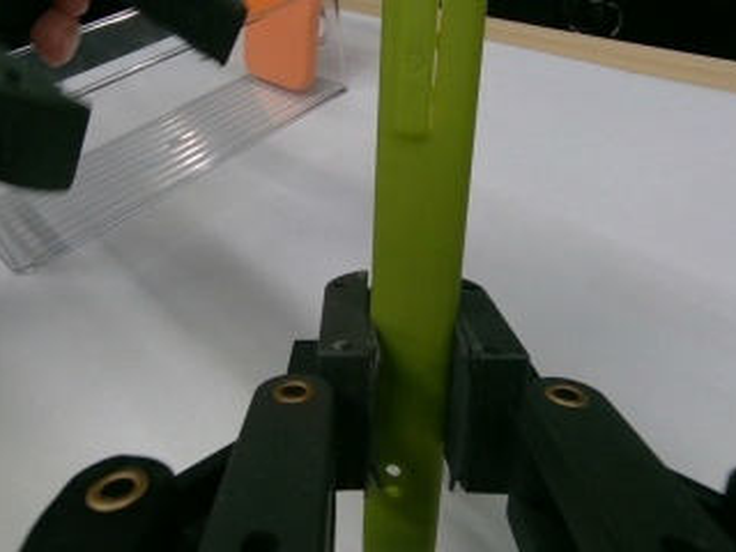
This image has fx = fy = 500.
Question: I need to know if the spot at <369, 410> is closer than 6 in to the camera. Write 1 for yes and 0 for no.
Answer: 1

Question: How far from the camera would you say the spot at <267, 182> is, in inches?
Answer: The spot at <267, 182> lies at roughly 11.7 in from the camera.

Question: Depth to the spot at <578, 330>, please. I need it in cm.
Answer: The spot at <578, 330> is at a depth of 20.2 cm.

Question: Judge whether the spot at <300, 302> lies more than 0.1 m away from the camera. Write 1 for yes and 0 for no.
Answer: 1

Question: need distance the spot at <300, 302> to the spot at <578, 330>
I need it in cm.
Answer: Measured in 3D, the distance from the spot at <300, 302> to the spot at <578, 330> is 11.8 cm.

